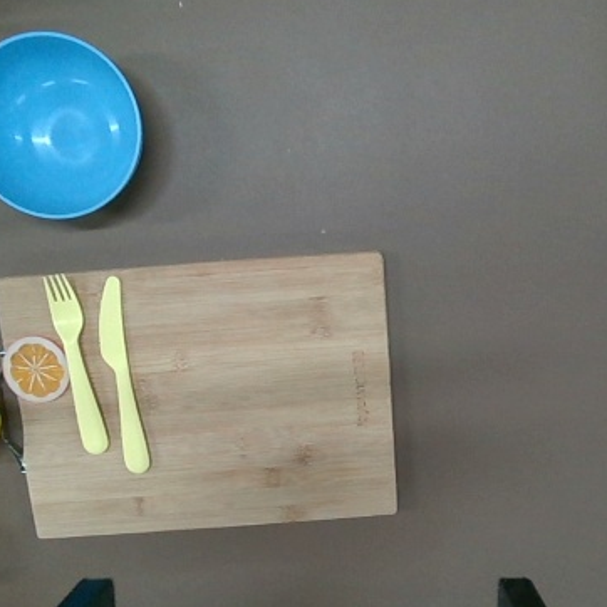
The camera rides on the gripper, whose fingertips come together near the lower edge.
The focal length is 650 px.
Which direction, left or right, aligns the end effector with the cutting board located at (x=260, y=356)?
left
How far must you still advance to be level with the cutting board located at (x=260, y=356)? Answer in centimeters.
40.0
